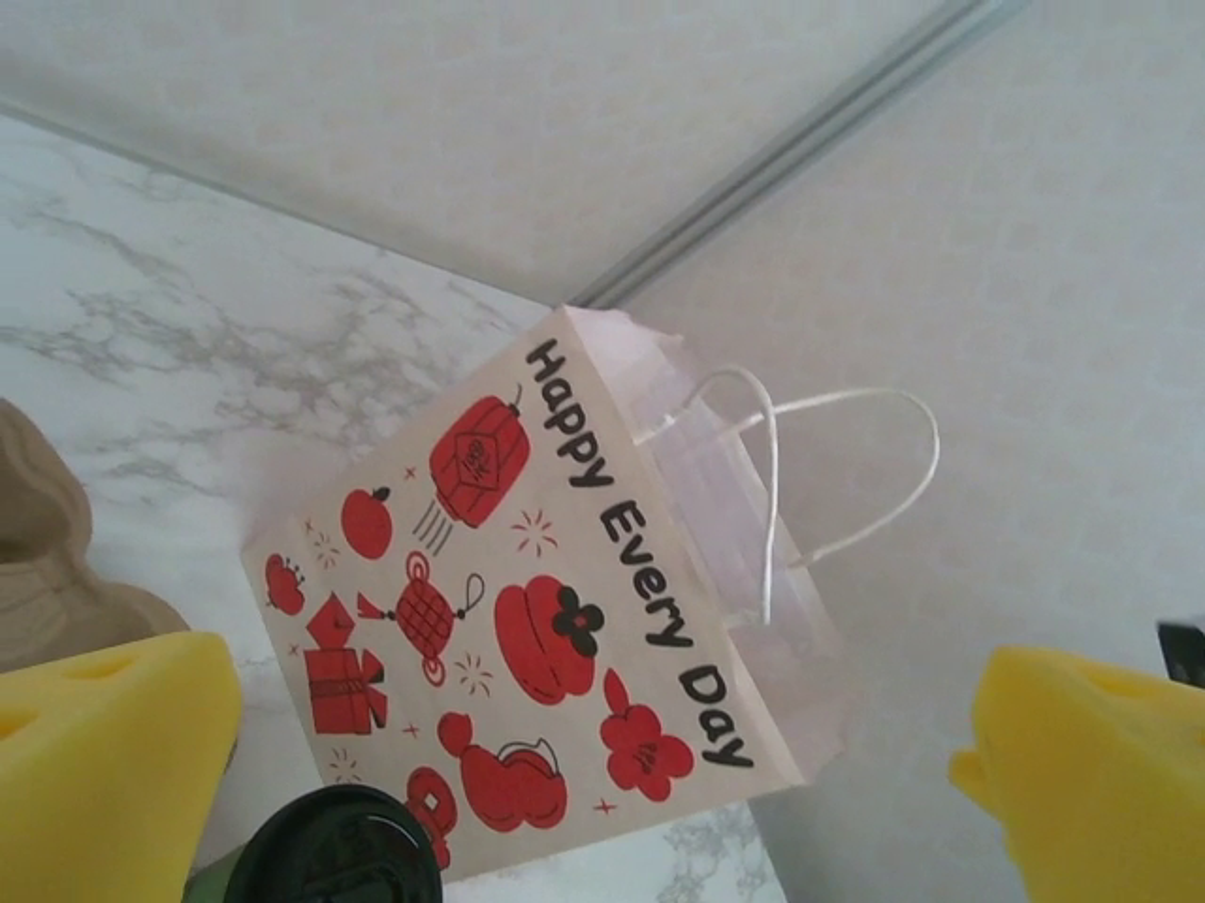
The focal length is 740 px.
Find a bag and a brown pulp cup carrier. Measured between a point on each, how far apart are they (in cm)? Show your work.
Bag: pixel (520, 610), depth ≈ 32.7 cm
Brown pulp cup carrier: pixel (61, 612), depth ≈ 29.9 cm
Difference across the image ≈ 18.6 cm
Depth difference = 32.7 − 29.9 = 2.8 cm
Straight-line distance = √(difference across the image² + depth difference²) = √(18.6² + 2.8²) = 18.8 cm
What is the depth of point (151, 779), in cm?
7.9
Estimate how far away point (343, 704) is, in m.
0.395
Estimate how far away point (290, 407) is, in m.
0.515
